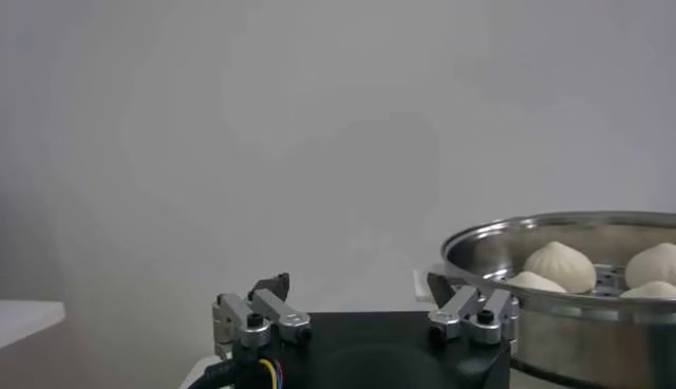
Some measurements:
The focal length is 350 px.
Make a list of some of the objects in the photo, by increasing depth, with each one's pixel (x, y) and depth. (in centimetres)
1. stainless steel steamer pot: [600, 338], 23.7 cm
2. white steamed bun: [658, 262], 32.8 cm
3. white steamed bun: [524, 279], 33.5 cm
4. white steamed bun: [570, 269], 38.3 cm

